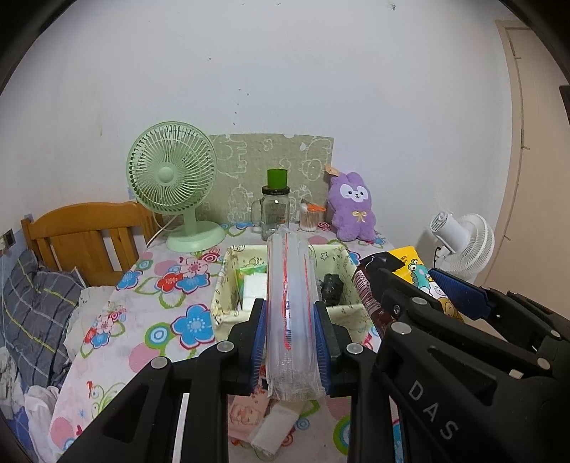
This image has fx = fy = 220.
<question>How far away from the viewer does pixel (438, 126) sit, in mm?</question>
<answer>approx. 593mm</answer>
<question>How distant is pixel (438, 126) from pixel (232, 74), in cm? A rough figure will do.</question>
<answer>approx. 75cm</answer>
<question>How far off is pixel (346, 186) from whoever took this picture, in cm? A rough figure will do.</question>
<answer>approx. 61cm</answer>
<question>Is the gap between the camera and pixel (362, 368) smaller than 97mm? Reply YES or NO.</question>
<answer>YES</answer>
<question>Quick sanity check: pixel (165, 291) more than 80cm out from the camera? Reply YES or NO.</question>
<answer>NO</answer>
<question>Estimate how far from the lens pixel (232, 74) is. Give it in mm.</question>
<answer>approx. 468mm</answer>
